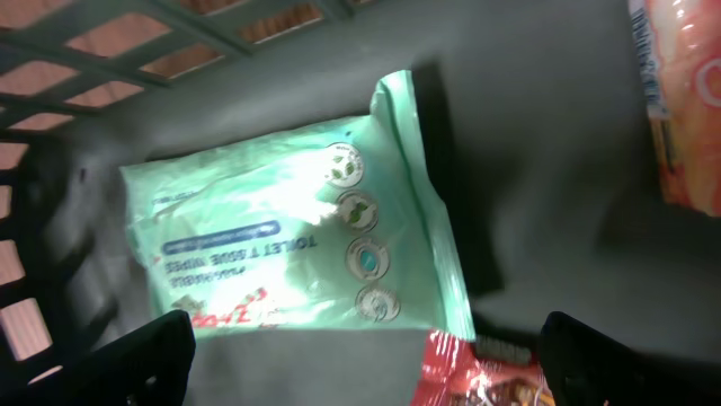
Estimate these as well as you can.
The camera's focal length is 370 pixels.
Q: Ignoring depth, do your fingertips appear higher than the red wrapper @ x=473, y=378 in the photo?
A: yes
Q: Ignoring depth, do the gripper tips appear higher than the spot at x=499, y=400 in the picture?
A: yes
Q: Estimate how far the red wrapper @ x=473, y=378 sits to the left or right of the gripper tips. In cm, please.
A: right 3.9 centimeters
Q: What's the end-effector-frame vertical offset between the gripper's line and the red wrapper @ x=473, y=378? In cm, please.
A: down 3.7 centimeters
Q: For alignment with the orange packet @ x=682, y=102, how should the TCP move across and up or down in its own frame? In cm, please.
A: right 7.9 centimeters, up 5.5 centimeters
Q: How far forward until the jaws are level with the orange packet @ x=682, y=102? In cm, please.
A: 2.0 centimeters
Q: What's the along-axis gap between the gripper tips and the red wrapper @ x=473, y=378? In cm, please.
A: 1.5 centimeters
